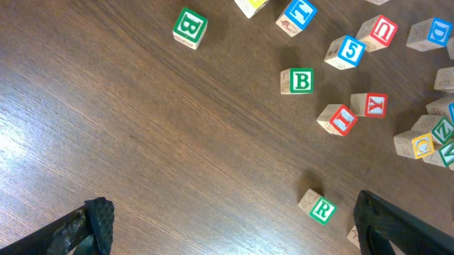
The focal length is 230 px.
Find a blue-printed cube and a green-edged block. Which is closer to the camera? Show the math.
Blue-printed cube: pixel (300, 11), depth ≈ 27.0 cm
Green-edged block: pixel (323, 210), depth ≈ 29.9 cm
Comparison: 27.0 < 29.9
Closer to the camera: blue-printed cube
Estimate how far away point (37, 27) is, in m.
0.262
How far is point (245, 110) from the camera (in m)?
0.303
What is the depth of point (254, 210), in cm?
31.8
